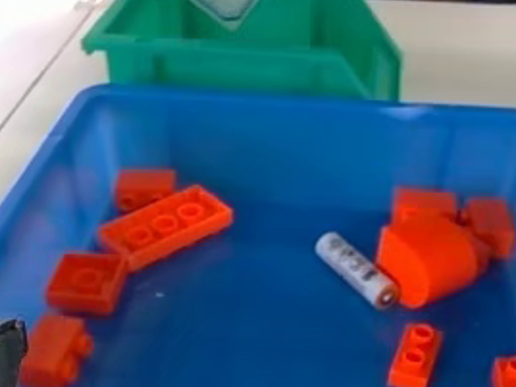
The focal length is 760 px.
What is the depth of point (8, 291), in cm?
29.7
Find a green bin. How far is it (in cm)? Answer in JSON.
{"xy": [309, 14], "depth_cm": 49.5}
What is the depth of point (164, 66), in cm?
40.9
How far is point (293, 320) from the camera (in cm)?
33.3
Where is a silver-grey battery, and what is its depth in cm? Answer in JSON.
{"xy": [361, 274], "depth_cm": 33.8}
